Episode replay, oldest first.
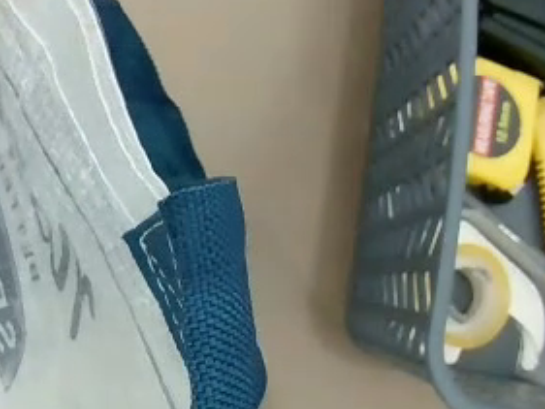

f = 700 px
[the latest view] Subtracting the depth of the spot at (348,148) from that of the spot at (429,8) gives -8 cm.
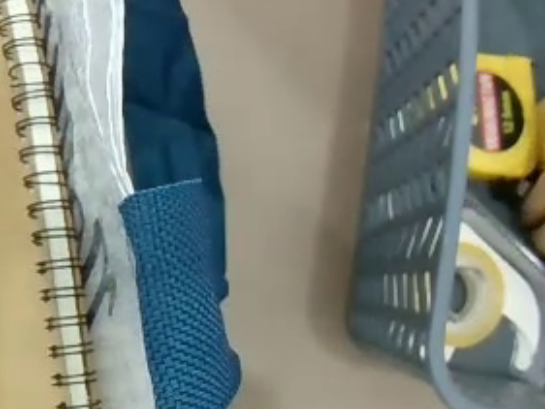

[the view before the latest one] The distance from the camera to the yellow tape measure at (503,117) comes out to 34 cm.
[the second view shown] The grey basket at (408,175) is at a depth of 27 cm.
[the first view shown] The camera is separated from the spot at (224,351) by 13 cm.
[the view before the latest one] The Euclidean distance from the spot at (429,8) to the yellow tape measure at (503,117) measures 9 cm.
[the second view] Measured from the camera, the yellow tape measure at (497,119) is 33 cm away.
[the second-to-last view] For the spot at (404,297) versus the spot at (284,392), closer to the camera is the spot at (404,297).
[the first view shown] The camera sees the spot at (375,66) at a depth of 35 cm.
